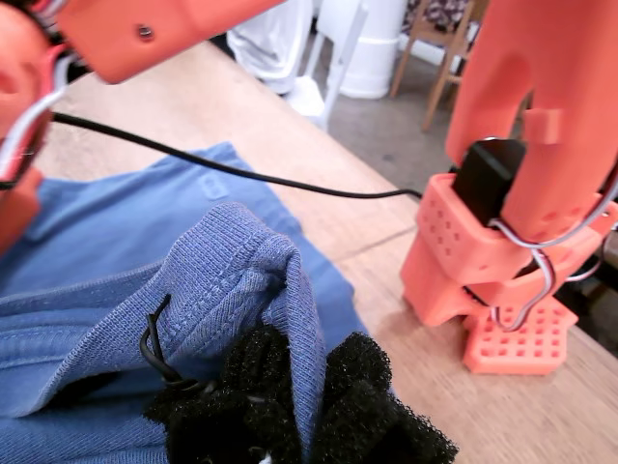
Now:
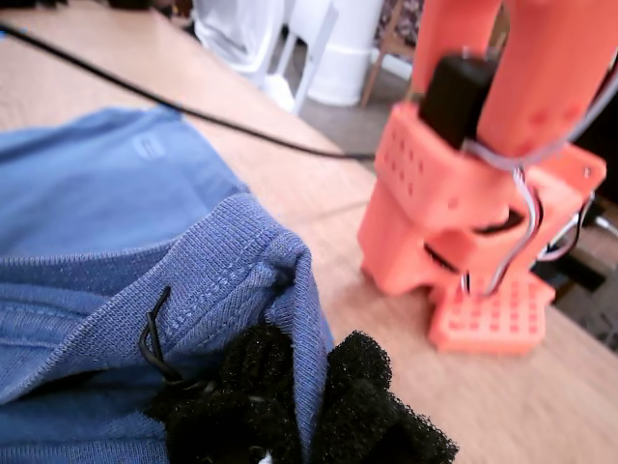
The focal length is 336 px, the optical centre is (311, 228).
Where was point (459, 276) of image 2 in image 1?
[490, 309]
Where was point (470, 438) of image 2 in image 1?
[497, 450]
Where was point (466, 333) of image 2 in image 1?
[496, 358]
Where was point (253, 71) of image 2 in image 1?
[284, 76]
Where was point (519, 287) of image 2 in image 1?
[544, 314]
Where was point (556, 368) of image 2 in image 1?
[576, 388]
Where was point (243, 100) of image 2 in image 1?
[285, 127]
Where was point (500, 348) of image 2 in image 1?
[526, 371]
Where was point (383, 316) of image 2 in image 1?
[423, 342]
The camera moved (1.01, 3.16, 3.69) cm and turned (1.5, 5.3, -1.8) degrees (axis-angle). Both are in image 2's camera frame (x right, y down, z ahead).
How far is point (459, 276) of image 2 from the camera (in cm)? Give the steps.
Same point in image 1: (490, 309)
Lens distortion: small
Corrected for the turn = (490, 309) rotated by (-1.5, -5.3, 1.8) degrees = (450, 320)
Disparity in y = 320 - 276 = 44 px
Pixels from centre = 320 - 228 = 92 px
Depth = (focal length * move down - pixels from centre * move ahead) / disparity = (336 * 3.16 - 92 * 3.69) / 44 = (1061.76 - 339.48) / 44 = 722.28 / 44 = 16.4 cm
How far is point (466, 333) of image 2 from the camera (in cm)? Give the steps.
Same point in image 1: (496, 358)
Lens distortion: small
Corrected for the turn = (496, 358) rotated by (-1.5, -5.3, 1.8) degrees = (455, 367)
Disparity in y = 367 - 333 = 34 px
Pixels from centre = 367 - 228 = 139 px
Depth = (focal length * move down - pixels from centre * move ahead) / disparity = (336 * 3.16 - 139 * 3.69) / 34 = (1061.76 - 512.91) / 34 = 548.85 / 34 = 16.1 cm
